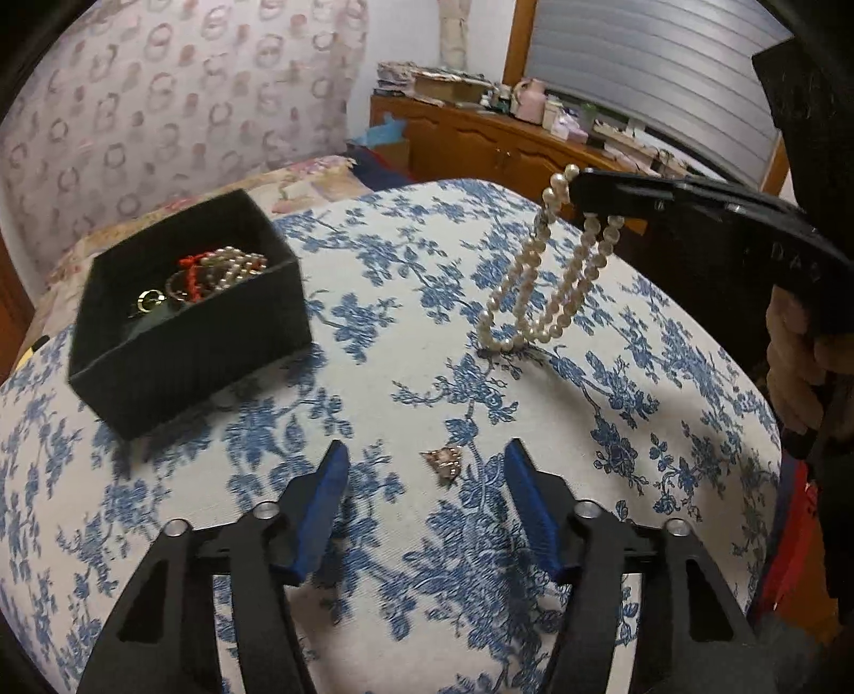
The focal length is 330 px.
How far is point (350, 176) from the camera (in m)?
1.031
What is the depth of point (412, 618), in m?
0.098
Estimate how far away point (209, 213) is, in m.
0.179
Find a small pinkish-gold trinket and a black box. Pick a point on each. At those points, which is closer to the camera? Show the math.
Small pinkish-gold trinket: pixel (444, 463), depth ≈ 14.2 cm
Black box: pixel (176, 342), depth ≈ 11.3 cm
Comparison: 11.3 < 14.2
Closer: black box
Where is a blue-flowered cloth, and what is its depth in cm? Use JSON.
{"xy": [667, 406], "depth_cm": 17.6}
